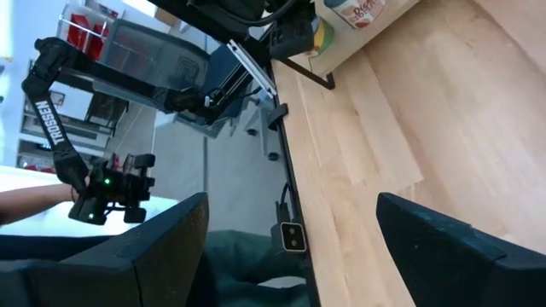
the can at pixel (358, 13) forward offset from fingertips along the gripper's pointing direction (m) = 0.316
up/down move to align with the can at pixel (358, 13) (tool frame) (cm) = up: 10.5
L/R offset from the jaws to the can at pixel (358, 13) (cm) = right: 10.7
